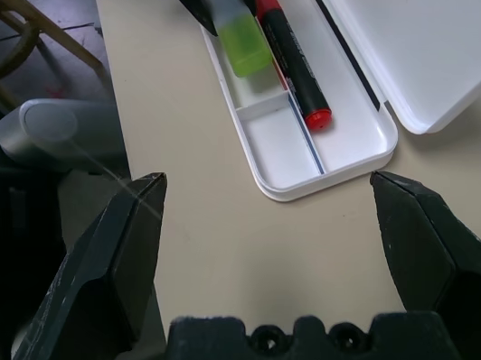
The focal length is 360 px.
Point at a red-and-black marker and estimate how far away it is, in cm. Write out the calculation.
Position in the image: (287, 50)
Endpoints: (278, 62), (302, 51)
Size in pixels = √((302 − 278)² + (62 − 51)²) = 26 px
Actual size ≈ 1.7 cm
Distance = focal length × actual size / size in pixels = 360 × 1.7 / 26 = 23.5 cm
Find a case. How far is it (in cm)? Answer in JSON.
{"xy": [411, 29], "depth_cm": 18.8}
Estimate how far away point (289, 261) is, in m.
0.198
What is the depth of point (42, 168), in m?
0.407
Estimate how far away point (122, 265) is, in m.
0.081
